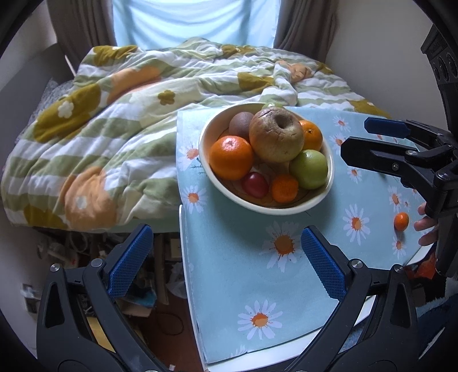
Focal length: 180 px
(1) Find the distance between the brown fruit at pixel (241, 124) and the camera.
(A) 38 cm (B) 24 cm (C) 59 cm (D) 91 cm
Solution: B
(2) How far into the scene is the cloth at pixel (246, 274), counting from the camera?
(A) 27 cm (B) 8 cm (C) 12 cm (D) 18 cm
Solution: D
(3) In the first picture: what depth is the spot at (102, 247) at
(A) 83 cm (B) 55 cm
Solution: B
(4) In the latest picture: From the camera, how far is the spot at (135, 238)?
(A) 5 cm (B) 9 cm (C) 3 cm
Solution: B
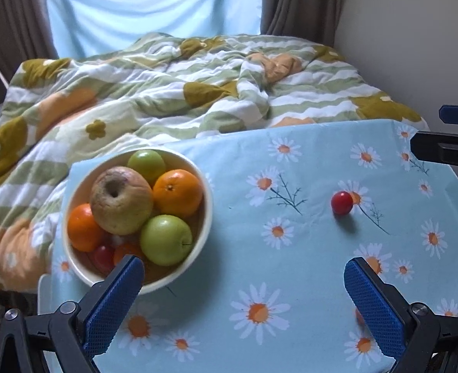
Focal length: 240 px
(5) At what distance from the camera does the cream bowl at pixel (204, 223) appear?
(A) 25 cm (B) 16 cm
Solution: A
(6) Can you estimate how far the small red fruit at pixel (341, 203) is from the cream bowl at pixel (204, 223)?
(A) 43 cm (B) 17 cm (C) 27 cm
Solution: B
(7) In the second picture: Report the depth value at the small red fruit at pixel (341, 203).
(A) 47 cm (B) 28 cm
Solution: B
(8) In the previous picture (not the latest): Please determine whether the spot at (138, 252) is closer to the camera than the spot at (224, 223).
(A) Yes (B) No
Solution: A
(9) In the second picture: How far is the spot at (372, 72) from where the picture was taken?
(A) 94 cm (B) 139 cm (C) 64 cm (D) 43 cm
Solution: A
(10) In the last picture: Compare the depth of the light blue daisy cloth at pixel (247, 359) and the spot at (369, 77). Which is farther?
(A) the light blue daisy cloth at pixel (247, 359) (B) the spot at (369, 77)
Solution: B
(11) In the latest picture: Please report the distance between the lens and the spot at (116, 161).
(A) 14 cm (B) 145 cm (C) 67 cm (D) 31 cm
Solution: D
